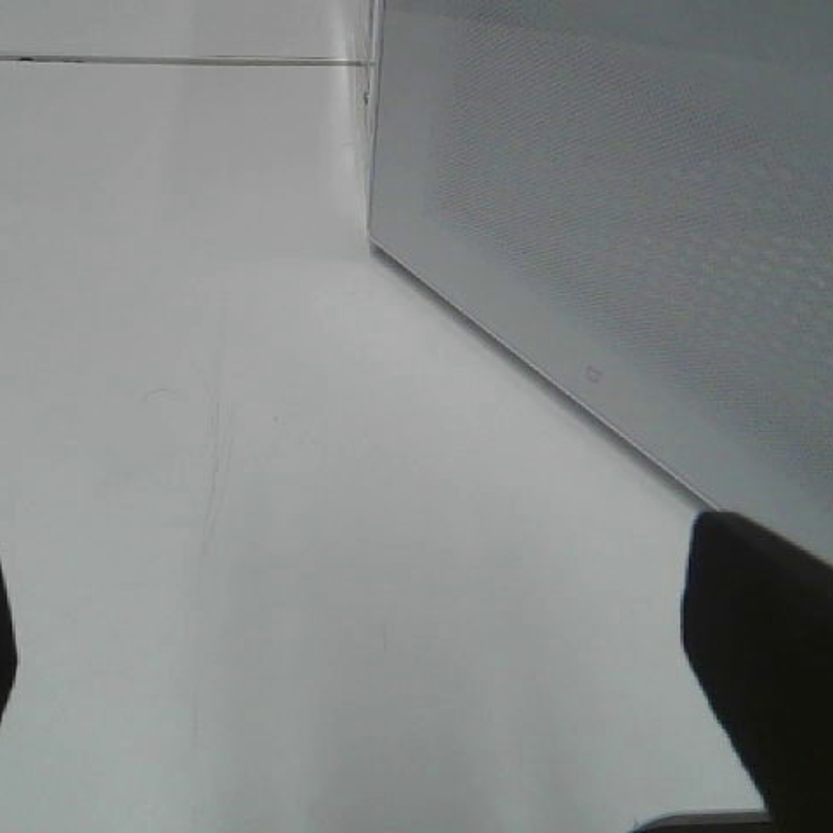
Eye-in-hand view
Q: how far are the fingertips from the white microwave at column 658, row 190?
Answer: approx 29.3 centimeters
